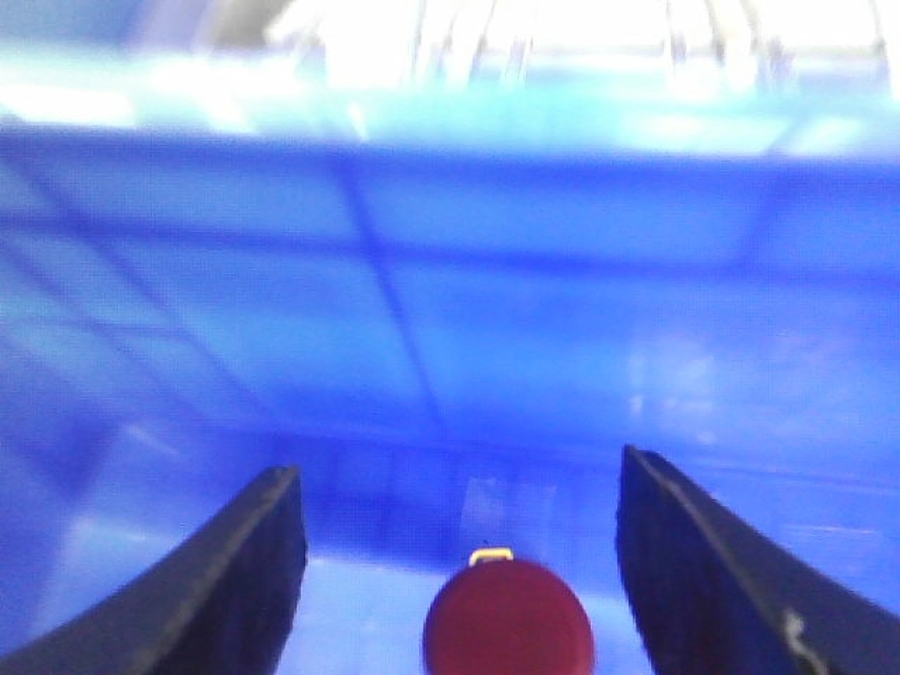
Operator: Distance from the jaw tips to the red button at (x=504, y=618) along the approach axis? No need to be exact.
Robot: 35 millimeters
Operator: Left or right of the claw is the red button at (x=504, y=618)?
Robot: Right
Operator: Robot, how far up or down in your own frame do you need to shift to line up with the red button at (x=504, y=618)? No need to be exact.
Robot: 55 millimeters down
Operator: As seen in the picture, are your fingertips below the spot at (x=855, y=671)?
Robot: No
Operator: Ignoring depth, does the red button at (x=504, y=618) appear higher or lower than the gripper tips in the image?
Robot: Lower
